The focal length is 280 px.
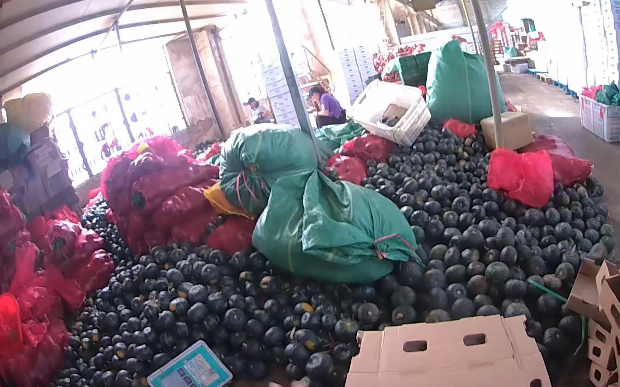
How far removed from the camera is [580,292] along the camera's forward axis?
57.3 centimetres

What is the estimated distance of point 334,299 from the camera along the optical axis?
117.3cm

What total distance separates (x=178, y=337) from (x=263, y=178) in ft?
3.397

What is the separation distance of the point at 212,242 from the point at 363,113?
1.739 metres

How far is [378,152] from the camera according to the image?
221.4cm

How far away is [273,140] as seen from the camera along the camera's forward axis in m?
1.632

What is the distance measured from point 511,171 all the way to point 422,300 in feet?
3.190

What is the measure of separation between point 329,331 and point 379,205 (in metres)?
0.584

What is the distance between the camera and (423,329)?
585 mm

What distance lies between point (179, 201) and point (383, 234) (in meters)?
1.607

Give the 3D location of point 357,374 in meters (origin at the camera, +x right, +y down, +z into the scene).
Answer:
(0.094, 0.397, 0.522)

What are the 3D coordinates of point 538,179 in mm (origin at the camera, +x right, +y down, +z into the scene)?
(1265, -76, 1203)

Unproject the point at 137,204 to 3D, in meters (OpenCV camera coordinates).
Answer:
(-1.481, 0.093, 2.100)

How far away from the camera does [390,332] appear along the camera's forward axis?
611mm

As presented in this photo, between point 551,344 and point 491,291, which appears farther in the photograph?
point 491,291

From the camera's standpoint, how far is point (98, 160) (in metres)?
5.140

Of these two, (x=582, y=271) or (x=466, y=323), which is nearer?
(x=466, y=323)

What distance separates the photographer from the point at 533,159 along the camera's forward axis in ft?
4.096

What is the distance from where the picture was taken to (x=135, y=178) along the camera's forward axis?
2.174 meters

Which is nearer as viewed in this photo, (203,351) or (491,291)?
(203,351)

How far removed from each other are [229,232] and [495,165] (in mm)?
1746
